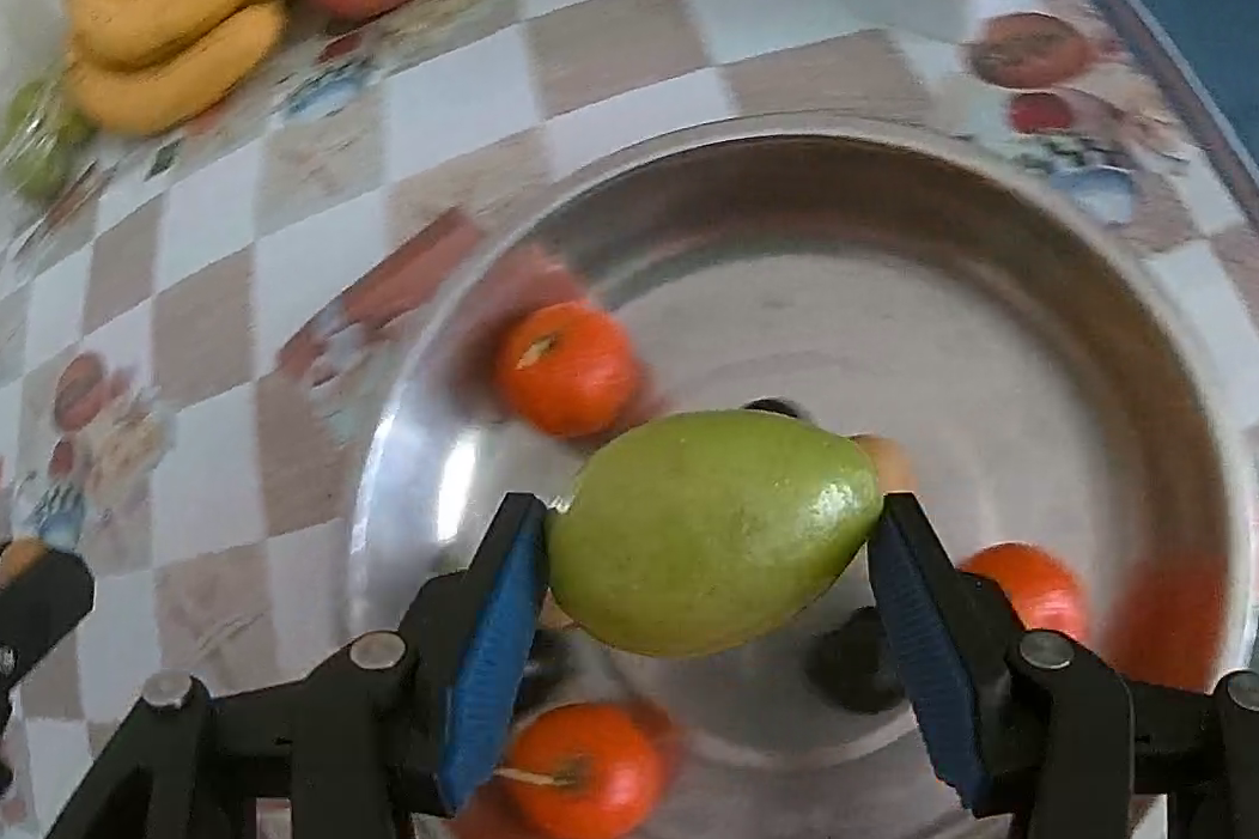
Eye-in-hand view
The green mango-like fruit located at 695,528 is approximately 5.0 cm in width.
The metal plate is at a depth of 21.2 cm.
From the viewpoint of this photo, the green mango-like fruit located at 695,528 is 10.2 cm away.
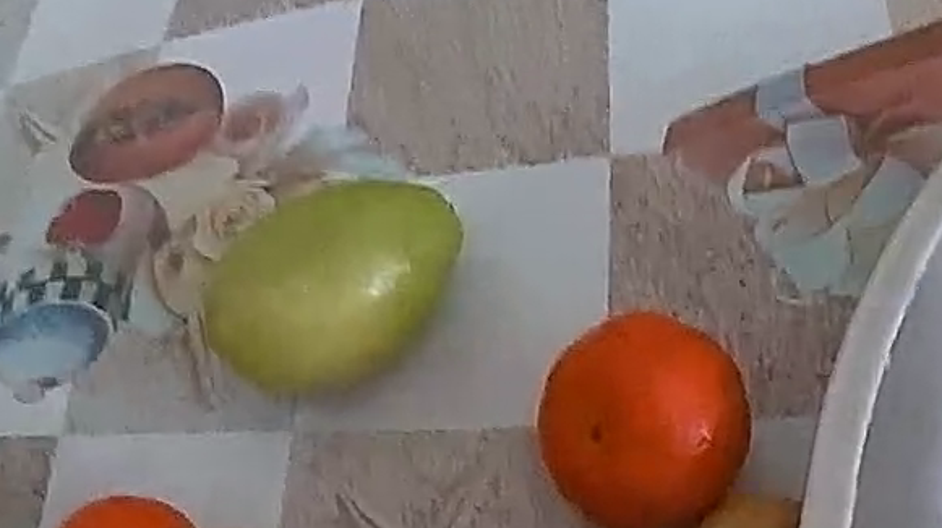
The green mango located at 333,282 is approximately 5.3 cm in width.
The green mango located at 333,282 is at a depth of 18.4 cm.
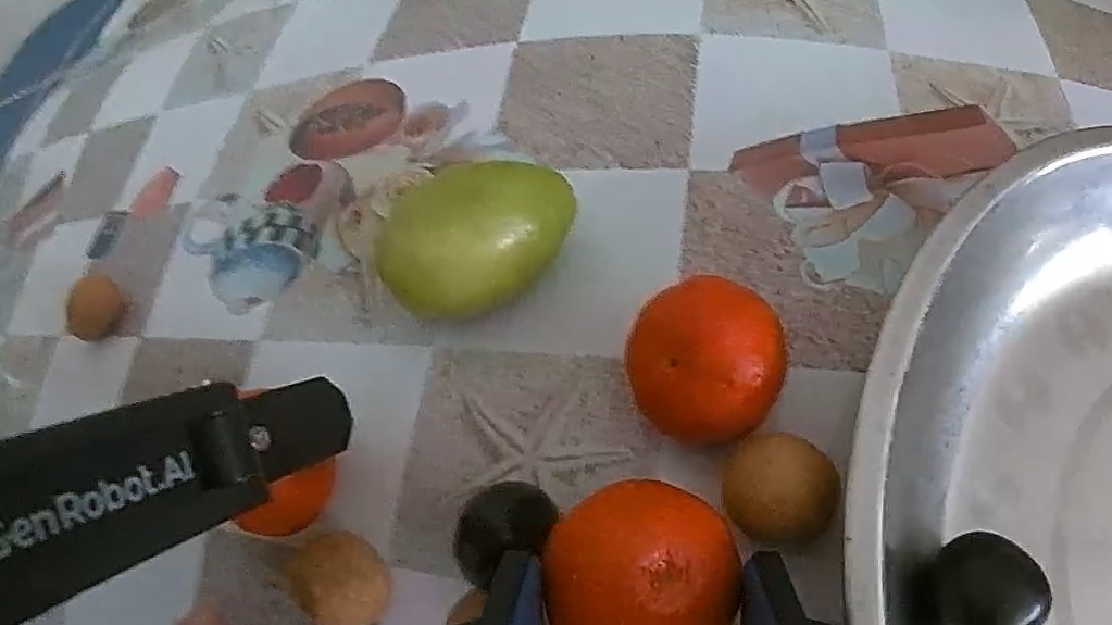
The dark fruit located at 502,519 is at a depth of 14.0 cm.
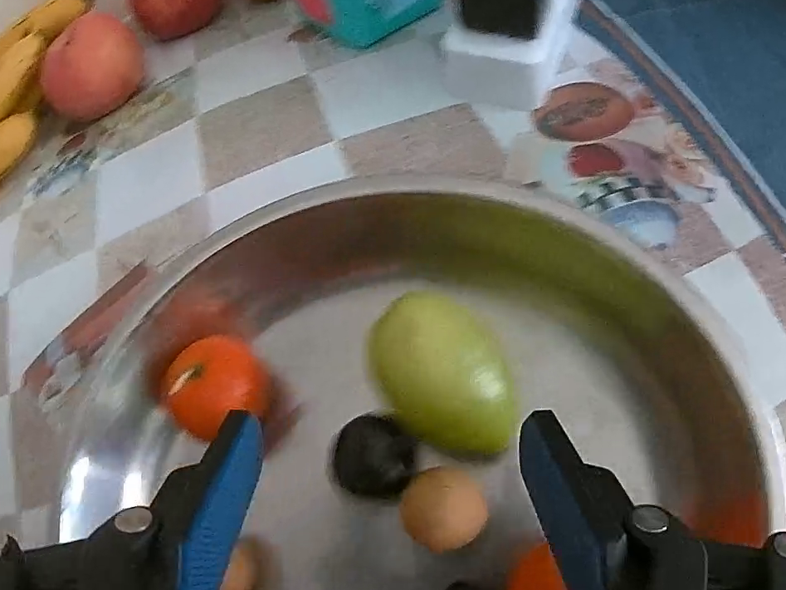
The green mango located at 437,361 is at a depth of 14.0 cm.
